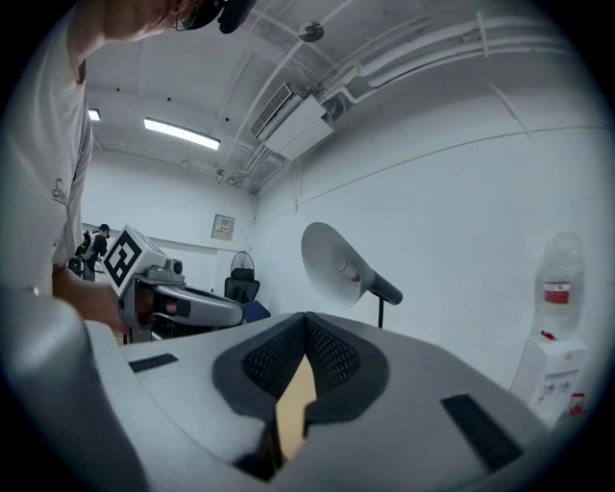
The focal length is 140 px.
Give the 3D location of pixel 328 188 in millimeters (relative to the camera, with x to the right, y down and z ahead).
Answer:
(252, -661, 1689)

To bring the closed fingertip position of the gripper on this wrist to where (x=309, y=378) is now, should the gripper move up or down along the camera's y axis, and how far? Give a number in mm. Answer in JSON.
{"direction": "down", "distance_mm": 519}

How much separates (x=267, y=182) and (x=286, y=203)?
46.46 inches

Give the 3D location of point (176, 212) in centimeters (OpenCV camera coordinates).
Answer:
(-266.6, -61.9, 233.1)

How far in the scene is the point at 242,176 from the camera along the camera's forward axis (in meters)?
2.886

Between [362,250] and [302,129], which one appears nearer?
[362,250]

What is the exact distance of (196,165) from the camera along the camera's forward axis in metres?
2.414

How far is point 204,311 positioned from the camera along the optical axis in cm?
13.1

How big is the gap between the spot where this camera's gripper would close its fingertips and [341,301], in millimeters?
181

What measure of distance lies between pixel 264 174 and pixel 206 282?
8.607 feet

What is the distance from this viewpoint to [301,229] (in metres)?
1.941

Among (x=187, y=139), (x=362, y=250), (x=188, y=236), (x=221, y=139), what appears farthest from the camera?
(x=188, y=236)

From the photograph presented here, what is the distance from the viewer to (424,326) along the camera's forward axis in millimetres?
745

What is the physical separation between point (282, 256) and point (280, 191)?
1250 mm

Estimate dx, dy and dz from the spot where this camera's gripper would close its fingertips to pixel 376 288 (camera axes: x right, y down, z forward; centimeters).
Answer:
(16.7, 5.3, 20.4)

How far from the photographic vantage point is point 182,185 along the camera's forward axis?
2.399 metres

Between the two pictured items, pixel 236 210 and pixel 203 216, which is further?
pixel 236 210

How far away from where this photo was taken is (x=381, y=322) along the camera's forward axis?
32.4 cm

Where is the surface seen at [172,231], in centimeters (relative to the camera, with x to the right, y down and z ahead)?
(-268.3, -24.2, 227.1)

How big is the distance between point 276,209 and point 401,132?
86.18 inches

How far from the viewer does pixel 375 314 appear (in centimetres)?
103.3

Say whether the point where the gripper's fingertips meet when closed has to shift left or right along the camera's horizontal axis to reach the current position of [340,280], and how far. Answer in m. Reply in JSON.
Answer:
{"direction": "right", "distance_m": 0.078}

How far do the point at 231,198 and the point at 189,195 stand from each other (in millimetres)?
934

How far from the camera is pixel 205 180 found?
273.2 centimetres

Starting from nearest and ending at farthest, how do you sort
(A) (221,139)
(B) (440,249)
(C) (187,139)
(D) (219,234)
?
(B) (440,249)
(C) (187,139)
(A) (221,139)
(D) (219,234)

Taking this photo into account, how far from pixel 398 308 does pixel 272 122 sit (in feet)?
7.725

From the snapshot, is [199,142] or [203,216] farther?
[203,216]
